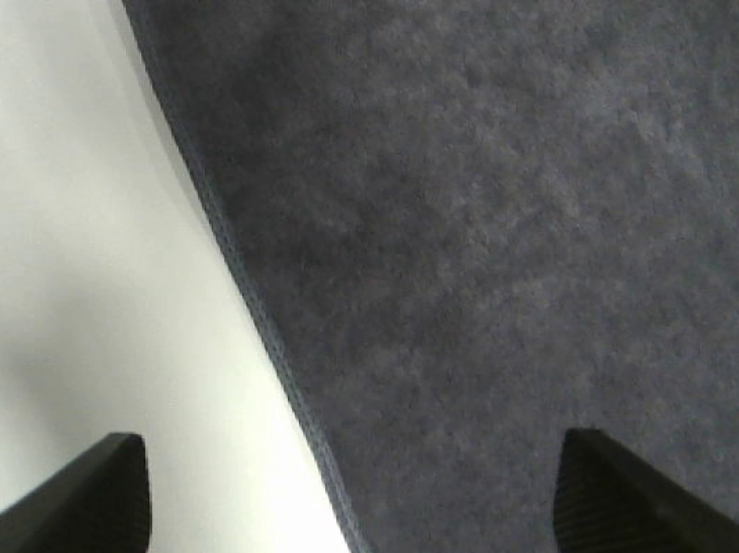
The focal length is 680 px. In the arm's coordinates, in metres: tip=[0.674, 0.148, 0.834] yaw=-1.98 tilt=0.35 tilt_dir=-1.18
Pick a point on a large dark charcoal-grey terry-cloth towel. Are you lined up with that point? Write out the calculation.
Large dark charcoal-grey terry-cloth towel: pixel (511, 220)
Spot straight below the gripper: (269, 364)
Error right in the picture ≈ 0.084 m
Error up in the picture ≈ 0.047 m
Picture right, in the arm's axes = (cos(yaw), sin(yaw)) = (cos(-1.98), sin(-1.98)) = (-0.398, -0.917)
Picture up, in the arm's axes = (-sin(yaw), cos(yaw)) = (0.917, -0.398)
Move = error right * picture right + error up * picture up = 0.084 * (-0.398, -0.917) + 0.047 * (0.917, -0.398) = (0.010, -0.096) m
Target = tip + move = (0.674, 0.148) + (0.010, -0.096) = (0.684, 0.052) m
Distance to move = sqrt(0.010^2 + (-0.096)^2) = 0.097 m
Lined up (within 0.02 m)? 0.097 >= 0.02, so no
